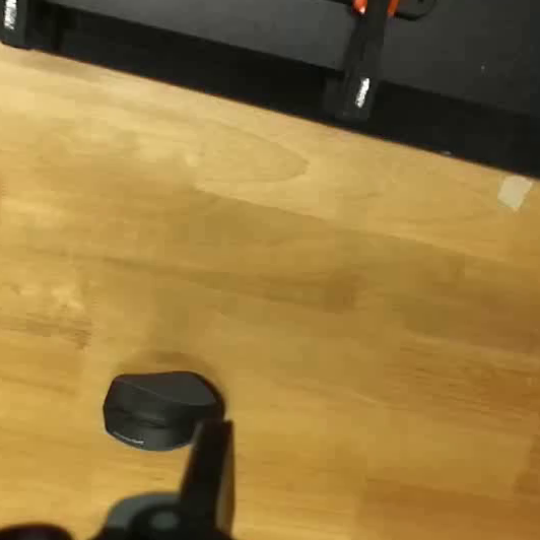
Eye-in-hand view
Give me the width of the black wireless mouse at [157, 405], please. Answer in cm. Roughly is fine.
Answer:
7 centimeters
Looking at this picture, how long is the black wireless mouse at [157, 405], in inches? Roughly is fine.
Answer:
4 inches
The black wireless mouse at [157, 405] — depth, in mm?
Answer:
629 millimeters
